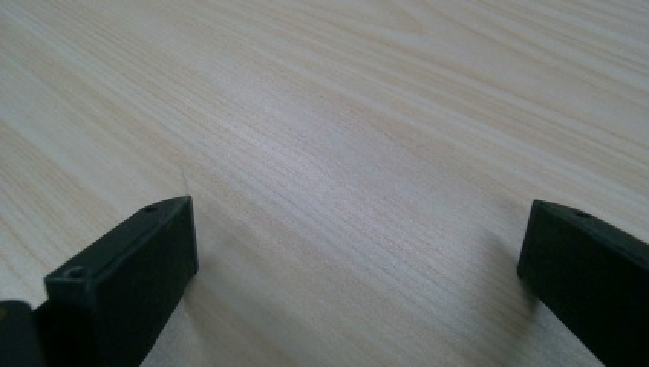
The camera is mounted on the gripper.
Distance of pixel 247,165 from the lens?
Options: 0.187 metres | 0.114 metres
0.114 metres
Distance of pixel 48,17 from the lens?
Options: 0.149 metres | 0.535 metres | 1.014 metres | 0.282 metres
0.149 metres
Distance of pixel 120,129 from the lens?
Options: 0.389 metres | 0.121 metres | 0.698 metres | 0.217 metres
0.121 metres
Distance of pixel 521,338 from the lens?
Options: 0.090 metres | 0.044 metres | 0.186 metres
0.090 metres
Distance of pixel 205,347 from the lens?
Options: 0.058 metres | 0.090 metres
0.090 metres
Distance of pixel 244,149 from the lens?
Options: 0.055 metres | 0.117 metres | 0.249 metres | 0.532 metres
0.117 metres
